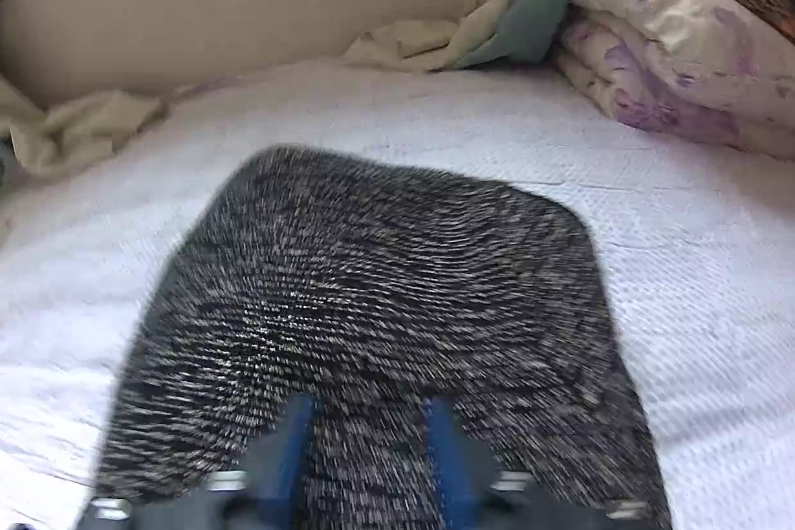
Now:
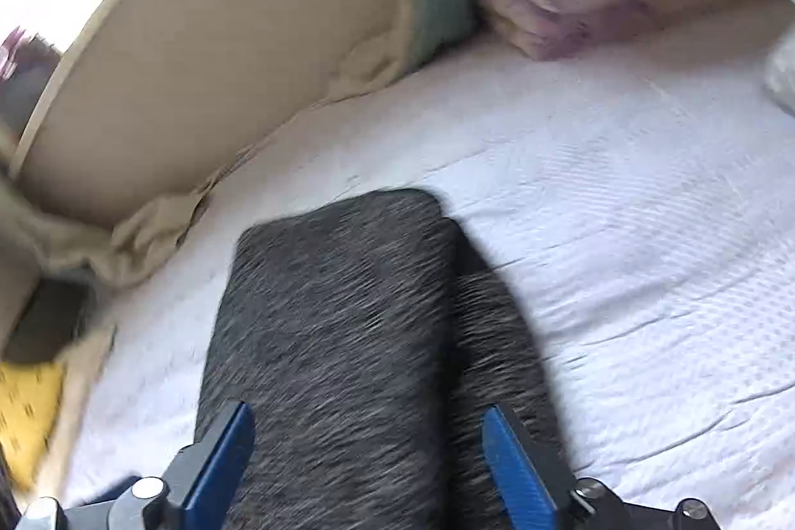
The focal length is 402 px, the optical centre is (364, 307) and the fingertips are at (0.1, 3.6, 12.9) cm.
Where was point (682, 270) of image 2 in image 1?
[762, 403]
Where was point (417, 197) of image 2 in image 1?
[539, 200]
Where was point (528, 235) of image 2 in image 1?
[625, 307]
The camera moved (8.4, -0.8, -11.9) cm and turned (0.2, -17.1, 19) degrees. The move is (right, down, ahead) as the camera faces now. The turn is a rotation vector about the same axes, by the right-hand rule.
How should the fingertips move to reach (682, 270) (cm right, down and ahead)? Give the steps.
Same point in image 1: (762, 403)
Lens distortion: too large to triangulate
Depth ≈ 18.5 cm
Right of the camera ≈ 19.3 cm
Down from the camera ≈ -2.2 cm
Offset = (right, down, depth) - fingertips = (19.3, -2.2, 18.5) - (0.1, 3.6, 12.9) = (19.2, -5.8, 5.6) cm
If I closed now, would that point be between the fingertips? no
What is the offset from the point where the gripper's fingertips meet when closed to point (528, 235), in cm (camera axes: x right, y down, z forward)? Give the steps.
Same point in image 1: (625, 307)
Lens distortion: too large to triangulate
Depth ≈ 27.7 cm
Right of the camera ≈ 12.2 cm
Down from the camera ≈ -5.3 cm
Offset = (right, down, depth) - fingertips = (12.2, -5.3, 27.7) - (0.1, 3.6, 12.9) = (12.1, -8.9, 14.8) cm
If I closed now, would that point be between the fingertips? no
